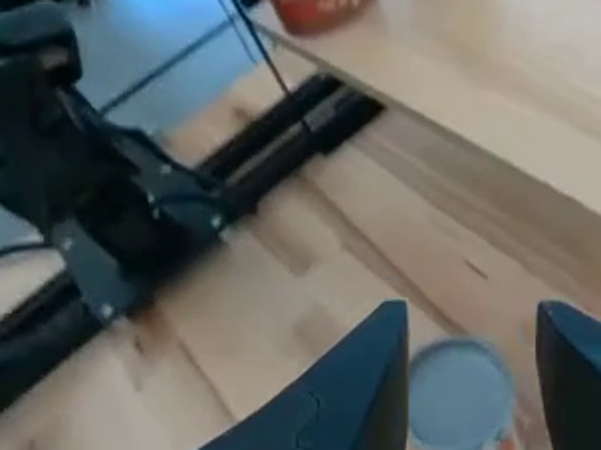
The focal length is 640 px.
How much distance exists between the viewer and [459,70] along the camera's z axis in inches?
13.23

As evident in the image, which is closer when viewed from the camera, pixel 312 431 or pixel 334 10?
pixel 312 431

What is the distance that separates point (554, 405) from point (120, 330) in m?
0.493

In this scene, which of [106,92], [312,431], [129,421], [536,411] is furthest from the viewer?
[106,92]

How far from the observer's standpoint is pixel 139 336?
535 mm

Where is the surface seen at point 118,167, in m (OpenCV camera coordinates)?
(-0.130, -0.042, 0.503)

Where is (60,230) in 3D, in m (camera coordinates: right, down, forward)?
(-0.211, 0.005, 0.630)

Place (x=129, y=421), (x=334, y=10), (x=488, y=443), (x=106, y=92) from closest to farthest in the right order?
(x=488, y=443), (x=334, y=10), (x=129, y=421), (x=106, y=92)

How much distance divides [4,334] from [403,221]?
0.341 meters

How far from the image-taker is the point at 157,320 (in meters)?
0.537

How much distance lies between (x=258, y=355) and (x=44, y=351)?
0.599ft

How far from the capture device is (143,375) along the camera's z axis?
50.6cm

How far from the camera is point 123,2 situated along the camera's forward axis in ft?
9.560

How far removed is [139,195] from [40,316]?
14.2 cm

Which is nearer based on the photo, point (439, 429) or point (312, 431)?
point (312, 431)

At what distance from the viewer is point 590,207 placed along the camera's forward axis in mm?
250

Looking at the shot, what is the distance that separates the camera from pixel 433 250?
45.9 cm

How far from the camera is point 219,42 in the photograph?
7.786 ft

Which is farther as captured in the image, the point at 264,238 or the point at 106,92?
the point at 106,92

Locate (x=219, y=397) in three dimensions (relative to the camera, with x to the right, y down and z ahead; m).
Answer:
(-0.053, 0.118, 0.463)

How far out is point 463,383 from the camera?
0.331m

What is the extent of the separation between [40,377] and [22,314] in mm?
64

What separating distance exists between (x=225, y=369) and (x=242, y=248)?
0.357 ft
